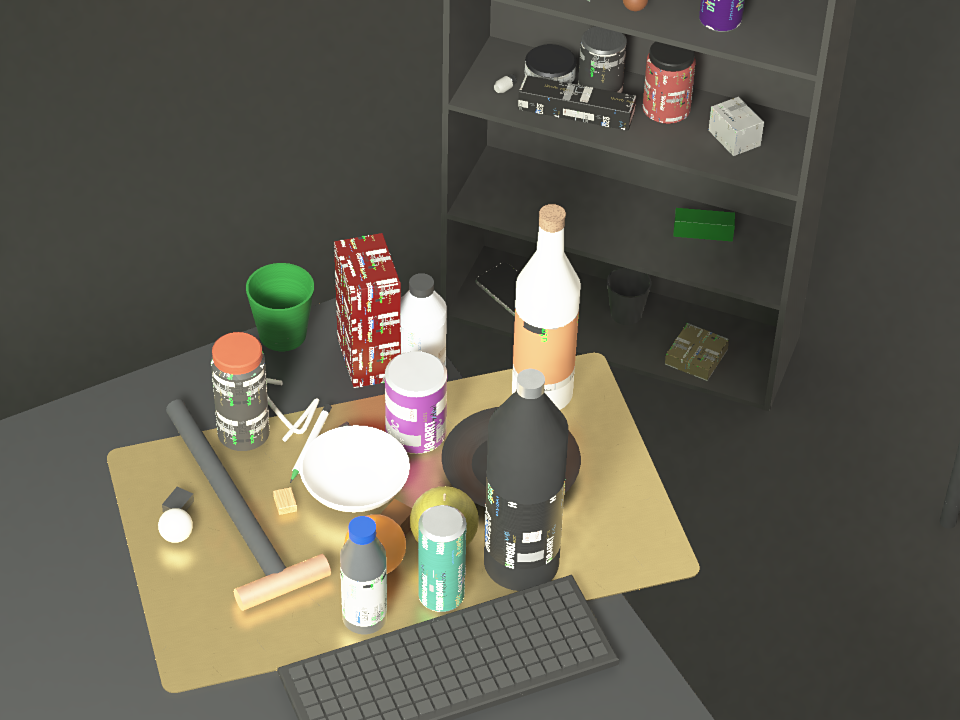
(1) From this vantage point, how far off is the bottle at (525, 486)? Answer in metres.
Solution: 2.57
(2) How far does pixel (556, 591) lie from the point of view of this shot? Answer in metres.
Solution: 2.69
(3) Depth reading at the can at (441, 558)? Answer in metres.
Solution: 2.61
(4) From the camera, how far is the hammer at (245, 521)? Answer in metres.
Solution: 2.74
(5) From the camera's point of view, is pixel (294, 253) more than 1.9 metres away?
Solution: yes
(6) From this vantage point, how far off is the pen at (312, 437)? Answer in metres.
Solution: 2.85
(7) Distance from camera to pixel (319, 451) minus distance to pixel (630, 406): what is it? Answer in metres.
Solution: -1.25
